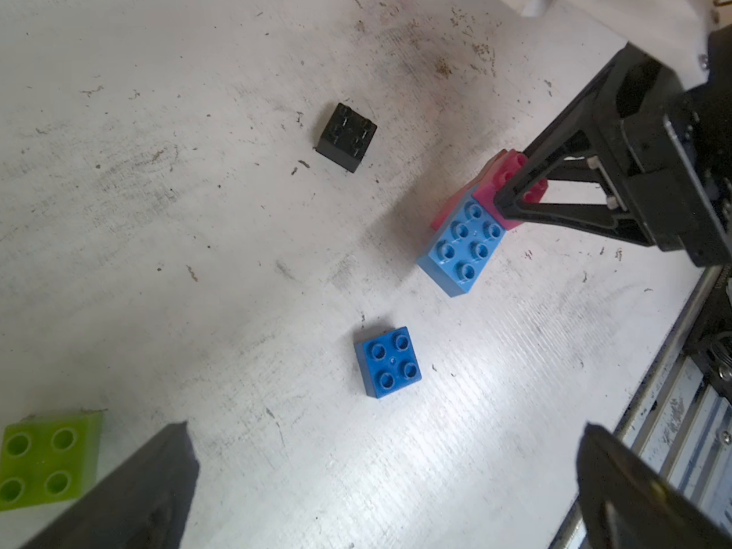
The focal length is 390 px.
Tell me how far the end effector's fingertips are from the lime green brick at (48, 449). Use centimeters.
17.1
